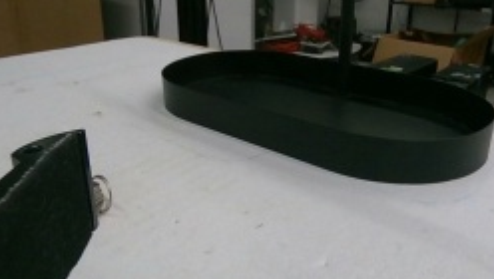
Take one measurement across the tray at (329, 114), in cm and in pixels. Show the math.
Actual size ~ 25.1 cm
Edge pixels: (164, 82), (488, 147)
Size in pixels = sqrt((488 - 164)**2 + (147 - 82)**2) = 330 px
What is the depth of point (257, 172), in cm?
28.1
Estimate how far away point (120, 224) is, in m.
0.230
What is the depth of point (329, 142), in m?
0.279
